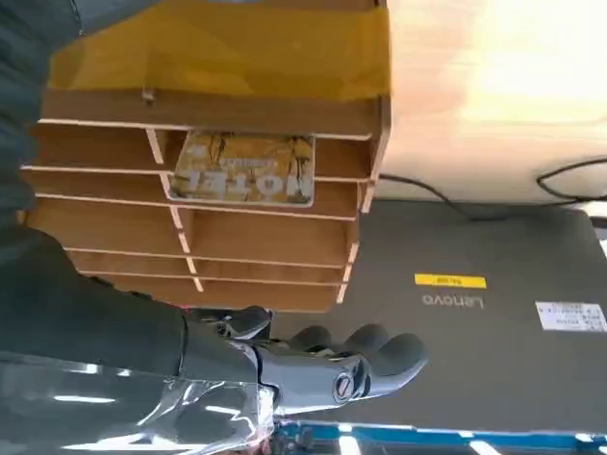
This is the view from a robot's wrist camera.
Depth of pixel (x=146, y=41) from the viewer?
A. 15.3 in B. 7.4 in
B. 7.4 in
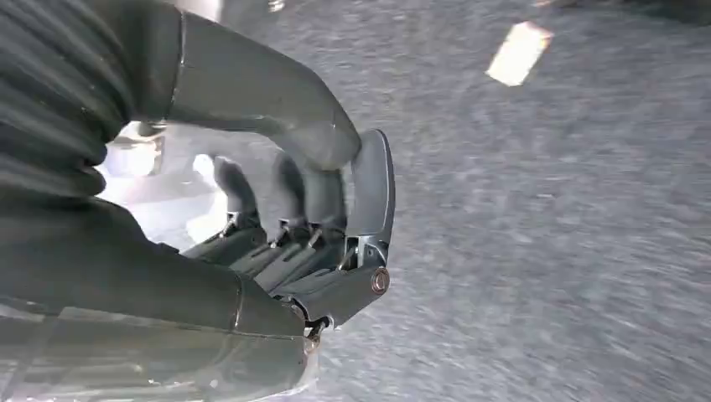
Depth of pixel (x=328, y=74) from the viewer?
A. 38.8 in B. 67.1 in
A. 38.8 in
